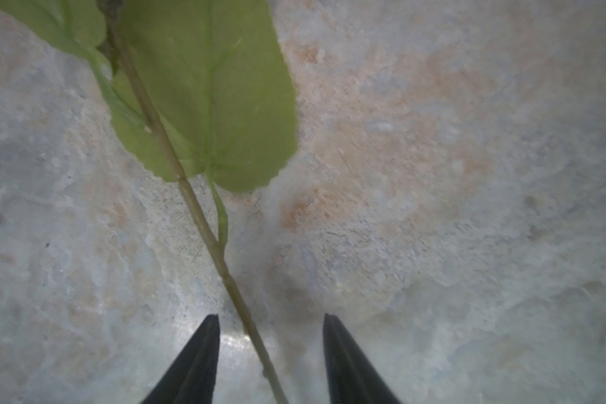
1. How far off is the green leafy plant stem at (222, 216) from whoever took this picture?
10.5 cm
